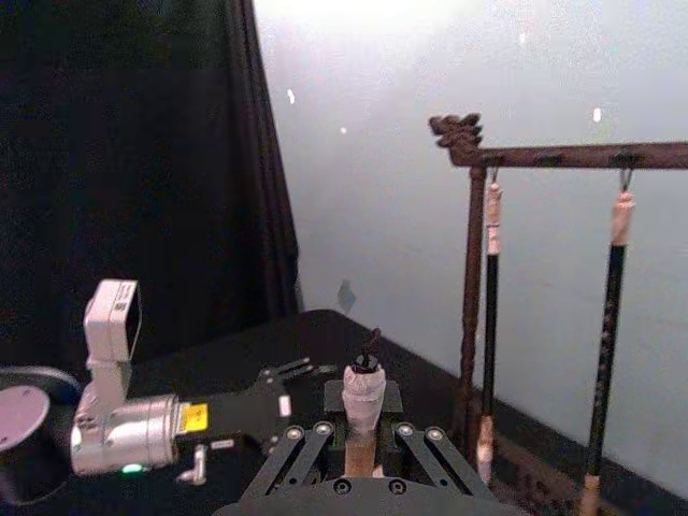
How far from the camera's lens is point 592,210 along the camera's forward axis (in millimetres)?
415

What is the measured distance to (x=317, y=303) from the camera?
0.98 metres

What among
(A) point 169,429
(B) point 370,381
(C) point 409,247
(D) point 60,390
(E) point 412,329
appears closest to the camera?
(B) point 370,381

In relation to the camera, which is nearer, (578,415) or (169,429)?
(169,429)

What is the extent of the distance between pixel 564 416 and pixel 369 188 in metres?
0.43

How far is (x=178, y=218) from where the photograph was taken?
877 millimetres

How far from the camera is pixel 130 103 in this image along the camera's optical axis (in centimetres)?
80.0

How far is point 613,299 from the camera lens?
23.7 centimetres

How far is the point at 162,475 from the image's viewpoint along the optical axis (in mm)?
493

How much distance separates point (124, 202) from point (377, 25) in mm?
566

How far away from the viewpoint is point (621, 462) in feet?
1.48

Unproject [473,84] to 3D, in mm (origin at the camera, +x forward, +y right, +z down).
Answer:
(494, 155, -204)

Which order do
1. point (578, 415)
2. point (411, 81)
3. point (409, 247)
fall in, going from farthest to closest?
point (409, 247), point (411, 81), point (578, 415)

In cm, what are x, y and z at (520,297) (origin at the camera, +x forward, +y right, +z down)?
(51.1, 21.7, 4.7)

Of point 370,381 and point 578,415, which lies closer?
point 370,381

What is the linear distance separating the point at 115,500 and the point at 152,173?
1.928 feet

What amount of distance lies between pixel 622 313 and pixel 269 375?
0.35 m

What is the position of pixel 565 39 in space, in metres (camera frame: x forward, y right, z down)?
(0.398, 0.213, -0.208)

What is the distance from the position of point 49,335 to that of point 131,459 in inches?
22.60

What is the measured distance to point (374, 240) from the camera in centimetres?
73.9

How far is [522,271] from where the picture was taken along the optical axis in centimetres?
50.0

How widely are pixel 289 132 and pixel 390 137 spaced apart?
0.32 meters

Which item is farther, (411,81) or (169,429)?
(411,81)
